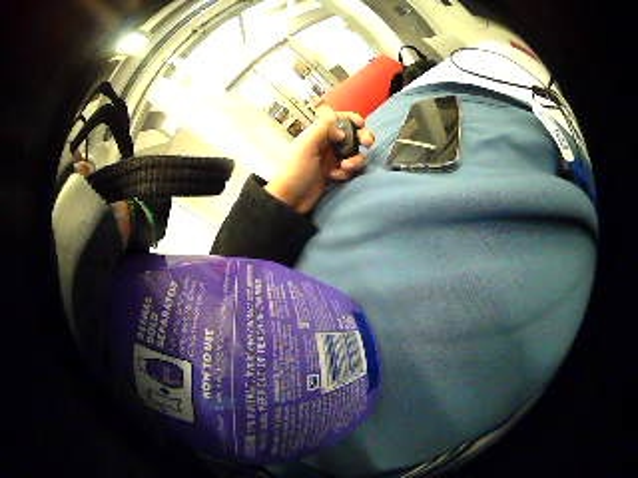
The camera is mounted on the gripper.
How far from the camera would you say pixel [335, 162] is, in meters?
0.237
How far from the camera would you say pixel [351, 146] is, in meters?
0.212
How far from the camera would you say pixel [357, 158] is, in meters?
0.212
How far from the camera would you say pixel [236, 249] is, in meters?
0.180
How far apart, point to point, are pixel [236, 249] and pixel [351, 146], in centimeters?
21.8
